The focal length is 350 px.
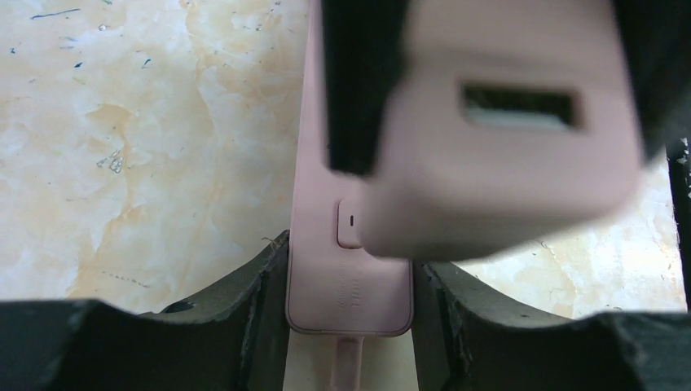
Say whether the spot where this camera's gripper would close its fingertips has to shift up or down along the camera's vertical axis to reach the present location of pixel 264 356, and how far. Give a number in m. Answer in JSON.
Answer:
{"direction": "down", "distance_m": 0.021}

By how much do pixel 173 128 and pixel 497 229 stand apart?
16.9 cm

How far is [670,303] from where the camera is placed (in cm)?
15.2

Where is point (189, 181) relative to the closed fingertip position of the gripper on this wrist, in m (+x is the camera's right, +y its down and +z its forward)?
(-0.074, -0.026, 0.012)

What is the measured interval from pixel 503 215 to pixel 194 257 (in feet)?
0.469

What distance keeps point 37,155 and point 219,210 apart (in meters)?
0.091

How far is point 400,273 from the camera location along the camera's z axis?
119 mm

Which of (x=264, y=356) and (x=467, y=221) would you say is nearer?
(x=467, y=221)

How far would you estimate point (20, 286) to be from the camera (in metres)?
0.143

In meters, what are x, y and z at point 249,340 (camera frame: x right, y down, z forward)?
(-0.021, 0.031, 0.074)

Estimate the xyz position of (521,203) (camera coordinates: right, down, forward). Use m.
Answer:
(0.017, 0.001, 0.034)

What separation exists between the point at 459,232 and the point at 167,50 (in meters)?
0.196

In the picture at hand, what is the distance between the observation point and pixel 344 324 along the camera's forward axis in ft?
0.371

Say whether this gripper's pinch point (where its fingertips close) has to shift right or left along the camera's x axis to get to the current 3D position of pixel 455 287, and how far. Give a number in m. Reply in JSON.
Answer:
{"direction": "right", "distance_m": 0.026}

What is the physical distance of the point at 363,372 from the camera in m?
0.139

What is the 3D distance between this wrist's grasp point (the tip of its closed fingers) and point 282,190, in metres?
0.040

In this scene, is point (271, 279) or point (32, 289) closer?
point (271, 279)

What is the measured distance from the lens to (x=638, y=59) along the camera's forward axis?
0.115 ft

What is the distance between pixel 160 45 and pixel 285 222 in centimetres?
12.0

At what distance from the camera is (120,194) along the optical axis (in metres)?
0.158

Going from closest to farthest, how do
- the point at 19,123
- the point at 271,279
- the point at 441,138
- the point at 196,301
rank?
the point at 441,138
the point at 196,301
the point at 271,279
the point at 19,123

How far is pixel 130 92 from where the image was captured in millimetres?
175

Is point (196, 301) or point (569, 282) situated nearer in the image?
point (196, 301)

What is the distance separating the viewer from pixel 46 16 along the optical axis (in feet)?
0.618

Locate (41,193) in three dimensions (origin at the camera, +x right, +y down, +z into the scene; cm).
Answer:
(-13.9, -0.1, 15.6)

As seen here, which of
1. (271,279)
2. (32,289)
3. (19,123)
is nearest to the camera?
(271,279)

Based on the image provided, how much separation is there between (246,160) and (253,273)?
8.2 centimetres
